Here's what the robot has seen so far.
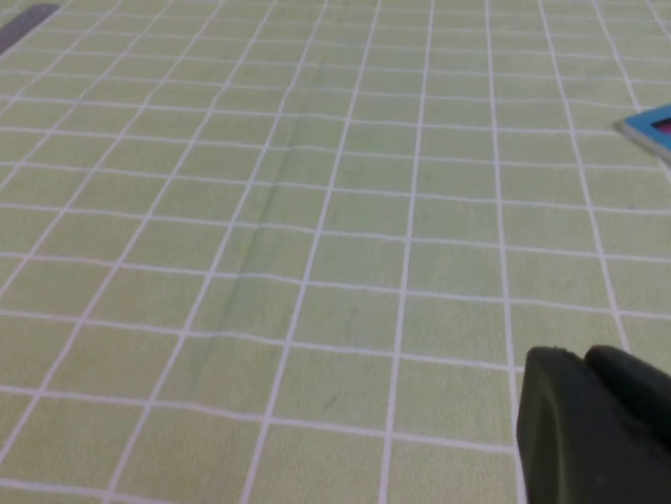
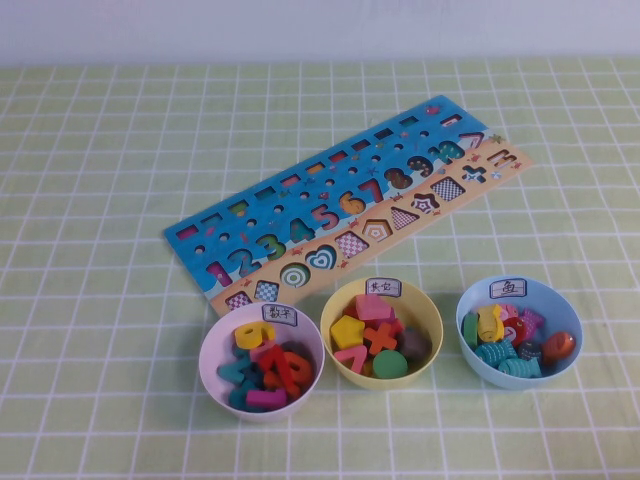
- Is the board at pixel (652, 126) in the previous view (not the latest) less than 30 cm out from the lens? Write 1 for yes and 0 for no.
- 0
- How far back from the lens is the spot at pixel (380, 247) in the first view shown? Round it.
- 39 cm.
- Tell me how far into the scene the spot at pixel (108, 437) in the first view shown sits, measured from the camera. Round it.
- 30 cm.
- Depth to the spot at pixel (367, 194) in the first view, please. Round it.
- 44 cm.
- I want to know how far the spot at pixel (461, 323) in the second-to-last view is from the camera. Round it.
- 34 cm.
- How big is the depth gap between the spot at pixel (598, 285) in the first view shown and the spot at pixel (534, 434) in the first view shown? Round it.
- 25 cm.
